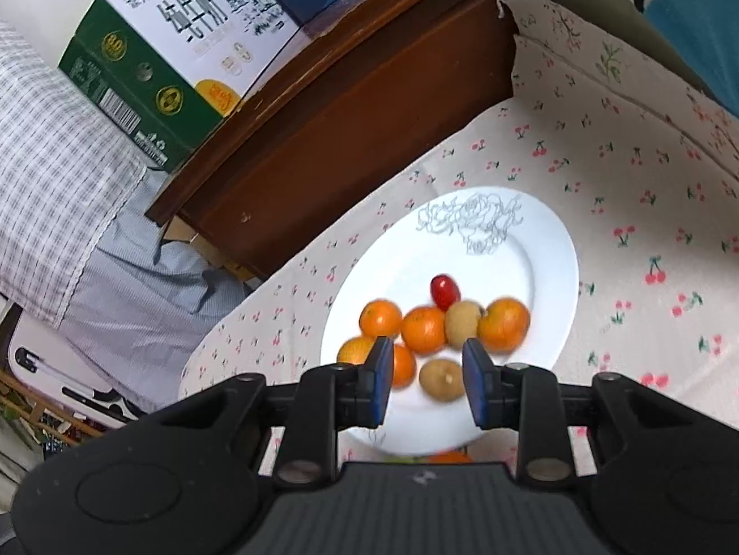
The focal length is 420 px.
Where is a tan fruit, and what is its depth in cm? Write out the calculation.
Position in the image: (462, 318)
Edges: (455, 348), (467, 300)
Size in pixels = √((467 − 455)² + (348 − 300)²) = 49 px
Real size ≈ 3.0 cm
Distance = focal length × real size ÷ size in pixels = 420 × 3.0 ÷ 49 = 25.7 cm
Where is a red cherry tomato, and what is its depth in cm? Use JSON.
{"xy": [443, 287], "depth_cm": 27.6}
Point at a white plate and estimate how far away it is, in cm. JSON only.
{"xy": [496, 241], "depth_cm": 29.6}
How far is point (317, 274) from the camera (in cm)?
41.9
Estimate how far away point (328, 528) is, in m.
0.045
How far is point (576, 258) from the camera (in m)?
0.238
